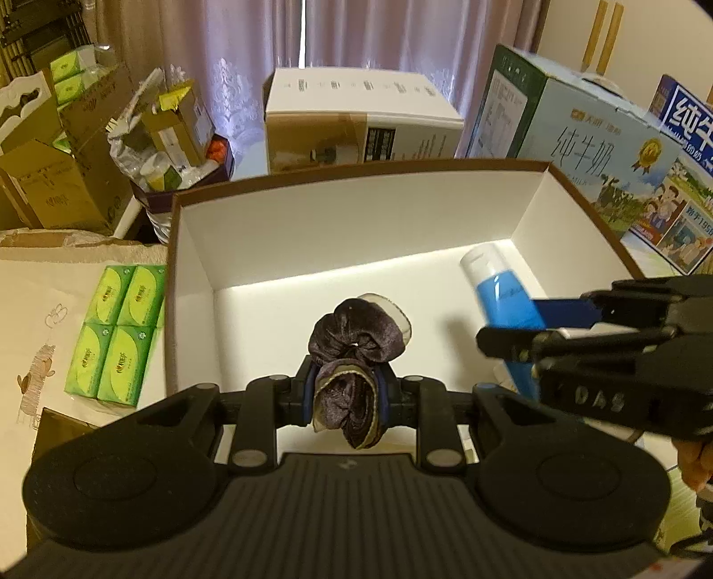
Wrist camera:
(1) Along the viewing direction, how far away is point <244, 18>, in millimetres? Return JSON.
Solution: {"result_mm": 889}
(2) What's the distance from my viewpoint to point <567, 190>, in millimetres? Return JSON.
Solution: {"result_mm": 263}
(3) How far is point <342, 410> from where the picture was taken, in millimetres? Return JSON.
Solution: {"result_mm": 125}
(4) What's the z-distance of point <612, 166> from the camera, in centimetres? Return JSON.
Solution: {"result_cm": 29.0}
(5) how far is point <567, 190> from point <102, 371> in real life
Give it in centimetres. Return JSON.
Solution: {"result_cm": 65.3}
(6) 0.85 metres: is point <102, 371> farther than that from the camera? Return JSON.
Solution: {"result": false}
